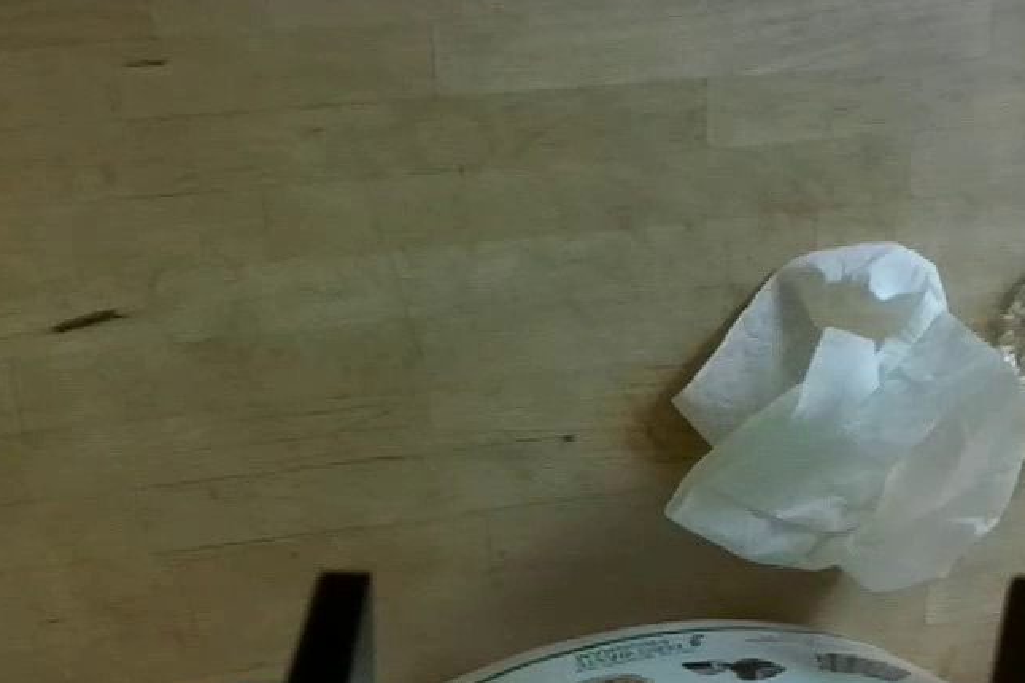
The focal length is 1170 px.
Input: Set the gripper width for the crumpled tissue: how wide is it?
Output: 0.112 m
